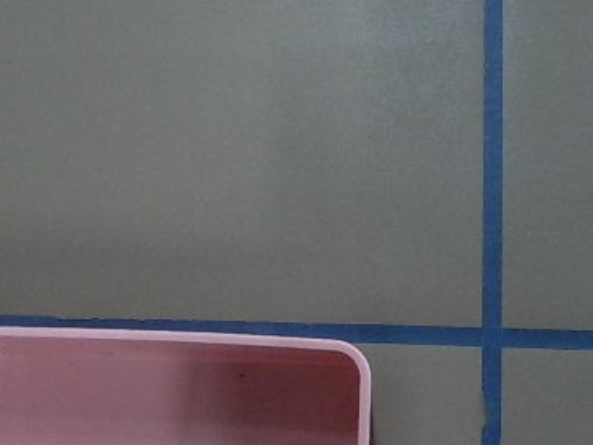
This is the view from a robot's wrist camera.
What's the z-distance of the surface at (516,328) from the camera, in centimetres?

About 38.8 centimetres.

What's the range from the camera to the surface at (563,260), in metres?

Somewhere near 0.390 metres.

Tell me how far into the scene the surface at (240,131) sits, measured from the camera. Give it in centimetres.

43.4 centimetres from the camera.

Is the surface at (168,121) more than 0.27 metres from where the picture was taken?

yes

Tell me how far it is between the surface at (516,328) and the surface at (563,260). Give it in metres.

It comes to 0.044 metres.

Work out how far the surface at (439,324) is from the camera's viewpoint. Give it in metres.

It's roughly 0.395 metres from the lens.

